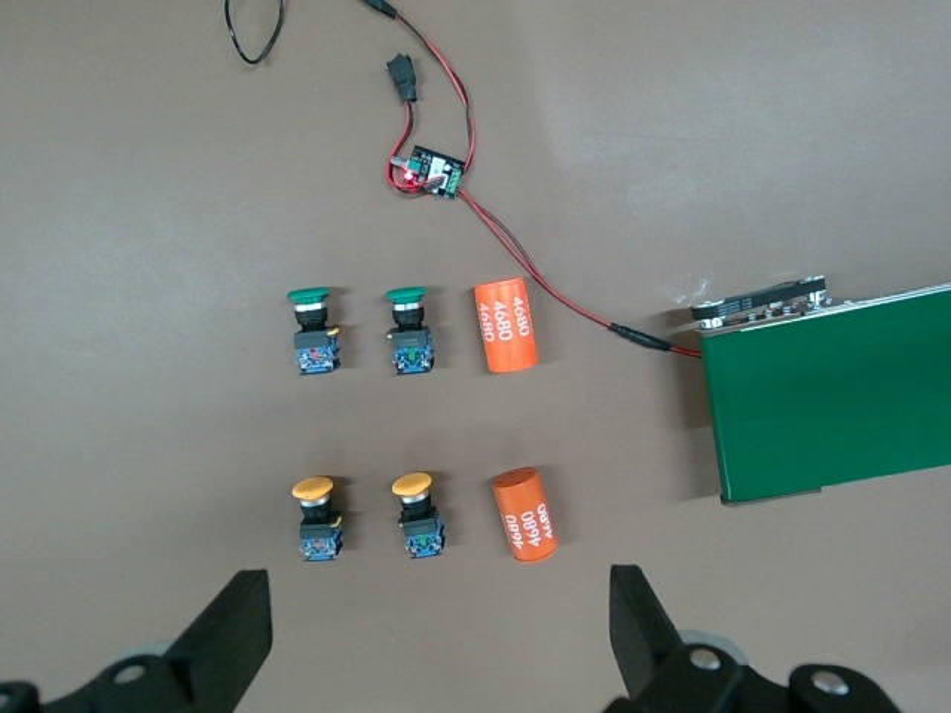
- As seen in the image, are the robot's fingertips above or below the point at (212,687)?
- above
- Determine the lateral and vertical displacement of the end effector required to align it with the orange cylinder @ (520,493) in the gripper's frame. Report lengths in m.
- right: 0.047 m, then down: 0.091 m
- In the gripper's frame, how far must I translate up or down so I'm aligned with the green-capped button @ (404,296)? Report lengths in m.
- up: 0.091 m
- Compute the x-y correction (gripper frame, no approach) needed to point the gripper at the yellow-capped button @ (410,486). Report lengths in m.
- left: 0.057 m, then down: 0.090 m
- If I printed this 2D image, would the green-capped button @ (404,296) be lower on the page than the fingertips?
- no
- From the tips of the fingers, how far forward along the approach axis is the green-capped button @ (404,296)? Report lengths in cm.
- 36.1 cm
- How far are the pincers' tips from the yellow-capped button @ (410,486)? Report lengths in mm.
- 397 mm
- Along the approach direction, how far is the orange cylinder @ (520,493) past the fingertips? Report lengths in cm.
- 36.4 cm
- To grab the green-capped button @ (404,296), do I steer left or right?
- left
